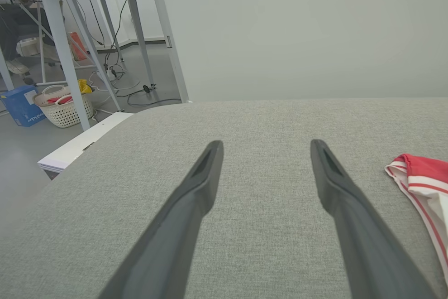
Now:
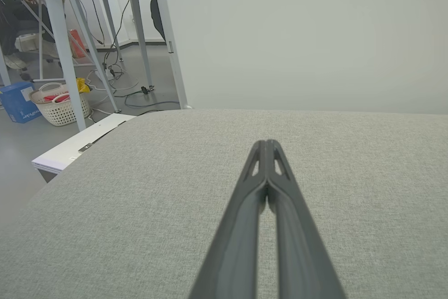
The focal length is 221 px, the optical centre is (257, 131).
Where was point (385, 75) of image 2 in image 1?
[389, 60]
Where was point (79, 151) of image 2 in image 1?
[84, 150]
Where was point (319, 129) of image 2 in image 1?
[322, 116]
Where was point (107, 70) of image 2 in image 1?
[109, 71]
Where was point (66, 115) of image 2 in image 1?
[70, 116]
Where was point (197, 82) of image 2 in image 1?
[197, 76]
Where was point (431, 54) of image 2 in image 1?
[436, 36]
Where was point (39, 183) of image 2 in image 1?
[45, 182]
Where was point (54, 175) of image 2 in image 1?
[58, 173]
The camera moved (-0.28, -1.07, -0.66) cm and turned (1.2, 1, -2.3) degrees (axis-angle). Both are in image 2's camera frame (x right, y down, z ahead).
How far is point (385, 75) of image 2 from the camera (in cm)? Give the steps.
Match in image 1: (389, 60)
Lens distortion: small
With the camera's turn undone = (389, 60) rotated by (-1.2, -1, 2.3) degrees = (386, 71)
Disparity in y = 71 − 75 = -4 px, too small to triangulate
Depth ≈ 62.7 cm
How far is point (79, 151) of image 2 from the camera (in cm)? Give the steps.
Match in image 1: (84, 150)
Lens distortion: too large to triangulate
Depth ≈ 69.3 cm
